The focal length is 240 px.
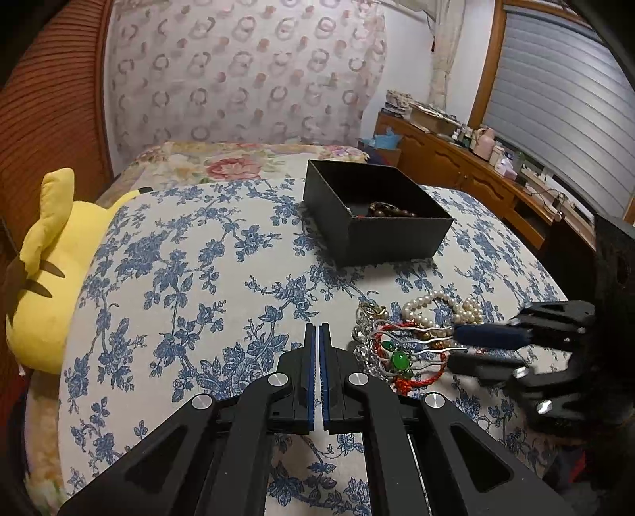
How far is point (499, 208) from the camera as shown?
1.092 metres

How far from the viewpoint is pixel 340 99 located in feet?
5.700

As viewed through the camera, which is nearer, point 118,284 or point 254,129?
point 118,284

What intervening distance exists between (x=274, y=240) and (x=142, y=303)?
0.142 m

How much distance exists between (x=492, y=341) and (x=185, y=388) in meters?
0.209

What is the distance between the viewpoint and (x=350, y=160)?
1.254 metres

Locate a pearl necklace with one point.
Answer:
(439, 304)

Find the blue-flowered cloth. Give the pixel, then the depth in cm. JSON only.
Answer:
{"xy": [191, 278], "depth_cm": 19.3}

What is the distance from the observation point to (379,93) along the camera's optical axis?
5.911 ft

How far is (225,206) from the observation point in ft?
0.904

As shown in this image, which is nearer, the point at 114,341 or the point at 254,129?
the point at 114,341

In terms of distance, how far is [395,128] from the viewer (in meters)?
1.786

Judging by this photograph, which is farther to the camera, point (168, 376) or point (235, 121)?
point (235, 121)

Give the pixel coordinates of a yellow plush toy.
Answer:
(48, 274)

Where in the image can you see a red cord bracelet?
(427, 377)

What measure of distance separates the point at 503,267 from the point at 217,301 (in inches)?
14.79

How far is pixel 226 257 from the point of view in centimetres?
21.7

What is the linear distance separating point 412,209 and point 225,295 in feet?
0.788

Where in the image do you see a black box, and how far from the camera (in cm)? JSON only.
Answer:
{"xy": [377, 234], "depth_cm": 21.0}

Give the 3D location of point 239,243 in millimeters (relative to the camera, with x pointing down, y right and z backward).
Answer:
(-27, -77, -234)

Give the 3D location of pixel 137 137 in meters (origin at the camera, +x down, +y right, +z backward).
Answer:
(-1.093, -1.482, -1.377)

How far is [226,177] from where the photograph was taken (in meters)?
0.918
